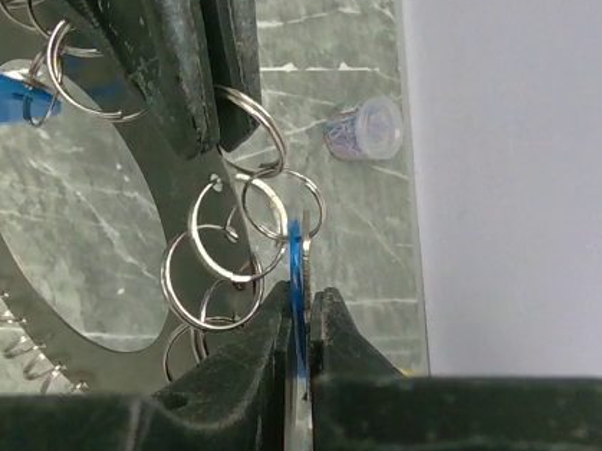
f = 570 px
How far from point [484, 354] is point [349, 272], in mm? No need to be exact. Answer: 207 millimeters
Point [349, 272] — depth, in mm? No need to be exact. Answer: 599 millimeters
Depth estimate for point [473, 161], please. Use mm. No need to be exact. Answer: 625 millimeters
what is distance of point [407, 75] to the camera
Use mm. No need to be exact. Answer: 658 millimeters
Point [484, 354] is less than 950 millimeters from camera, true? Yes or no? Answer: yes
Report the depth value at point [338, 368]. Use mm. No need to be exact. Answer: 87 millimeters
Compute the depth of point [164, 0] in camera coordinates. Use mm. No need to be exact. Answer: 87 millimeters
